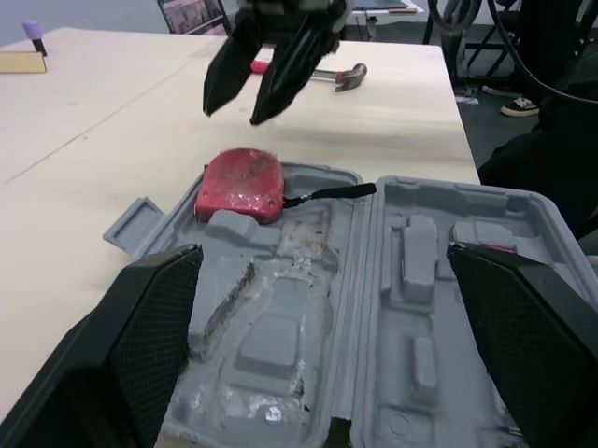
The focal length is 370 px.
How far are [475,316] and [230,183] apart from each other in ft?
0.665

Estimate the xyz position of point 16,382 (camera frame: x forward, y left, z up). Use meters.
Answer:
(0.175, 0.136, -0.075)

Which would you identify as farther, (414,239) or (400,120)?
(400,120)

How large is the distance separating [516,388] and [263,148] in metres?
0.313

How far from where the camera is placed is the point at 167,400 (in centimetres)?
7.7

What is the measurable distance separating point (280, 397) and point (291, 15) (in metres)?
0.220

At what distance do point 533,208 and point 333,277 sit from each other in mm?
151

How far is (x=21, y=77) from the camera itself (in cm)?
53.4

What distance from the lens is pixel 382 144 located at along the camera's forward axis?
14.35 inches

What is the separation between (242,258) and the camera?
222mm

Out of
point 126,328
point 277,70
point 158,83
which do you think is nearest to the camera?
point 126,328

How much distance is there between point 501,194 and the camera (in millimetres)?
255

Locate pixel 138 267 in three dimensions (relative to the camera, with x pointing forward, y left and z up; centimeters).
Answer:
(7.5, 3.3, -0.8)

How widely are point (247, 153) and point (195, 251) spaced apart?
18.6 cm

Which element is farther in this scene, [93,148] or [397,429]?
[93,148]

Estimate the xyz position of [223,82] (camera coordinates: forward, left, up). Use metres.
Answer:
(0.241, 0.050, 0.095)

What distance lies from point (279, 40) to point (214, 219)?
5.22 inches

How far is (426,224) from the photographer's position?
233 millimetres

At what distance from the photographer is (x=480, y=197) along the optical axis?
0.843 ft

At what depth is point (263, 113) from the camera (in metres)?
0.217

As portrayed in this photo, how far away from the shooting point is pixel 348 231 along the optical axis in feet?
0.772

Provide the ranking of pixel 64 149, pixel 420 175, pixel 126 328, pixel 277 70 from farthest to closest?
1. pixel 64 149
2. pixel 420 175
3. pixel 277 70
4. pixel 126 328

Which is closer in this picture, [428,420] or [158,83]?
[428,420]
